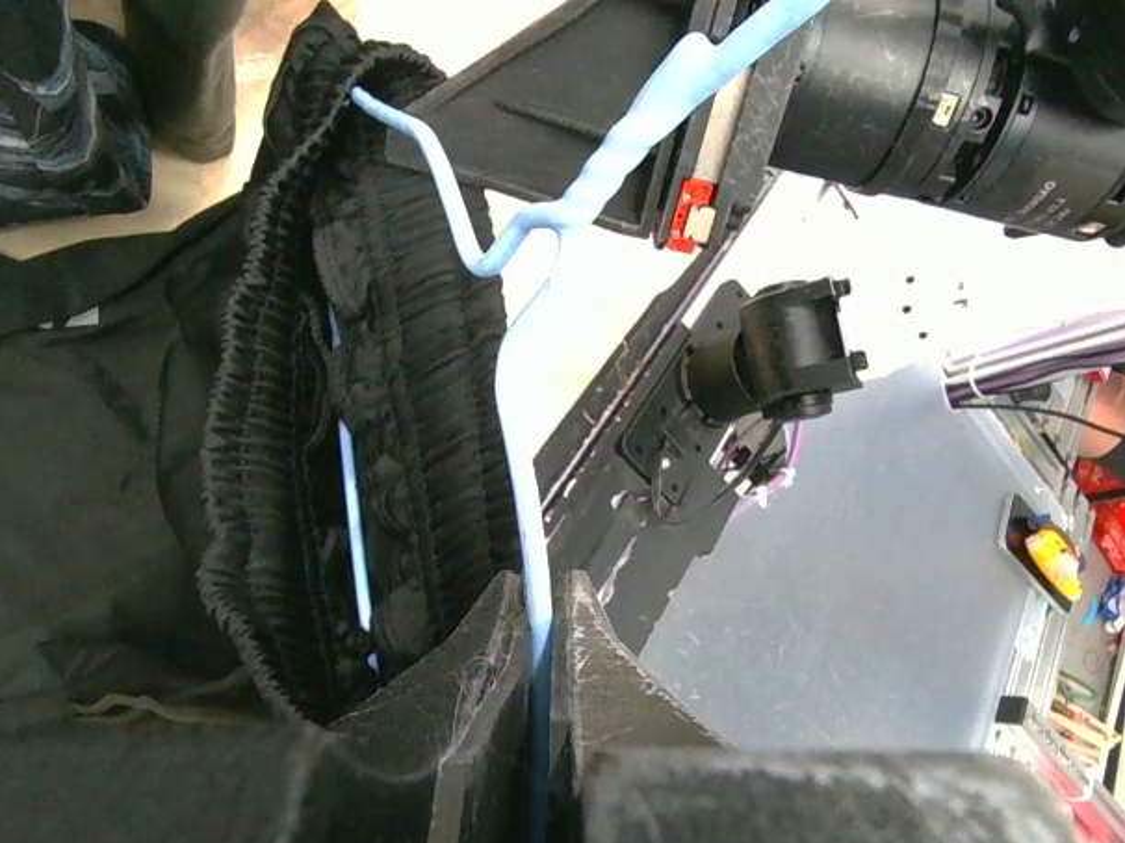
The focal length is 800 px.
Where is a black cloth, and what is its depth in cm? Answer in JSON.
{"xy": [0, 379], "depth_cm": 37.0}
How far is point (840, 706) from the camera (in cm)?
65.4
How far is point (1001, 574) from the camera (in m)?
0.829
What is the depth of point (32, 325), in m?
0.380
